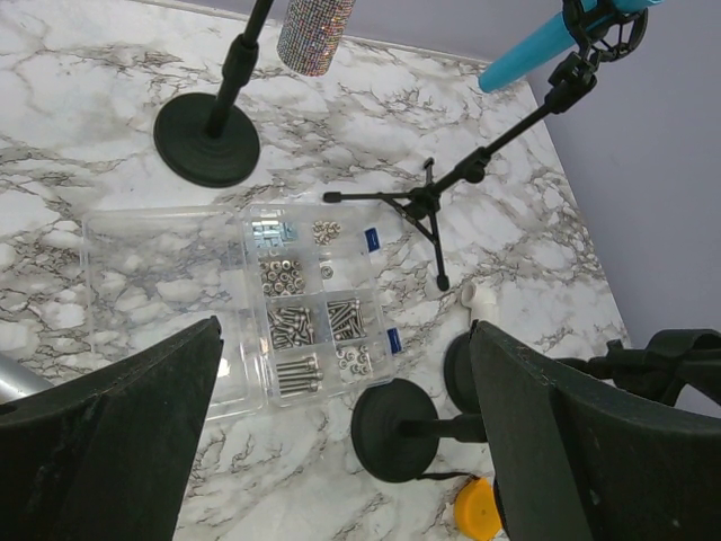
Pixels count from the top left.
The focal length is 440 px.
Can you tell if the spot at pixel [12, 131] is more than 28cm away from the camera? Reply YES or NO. YES
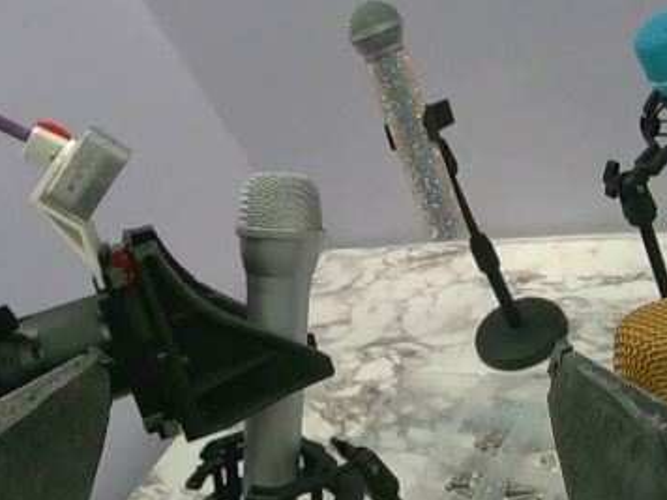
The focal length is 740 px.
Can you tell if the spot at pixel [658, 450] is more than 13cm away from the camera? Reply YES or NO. NO
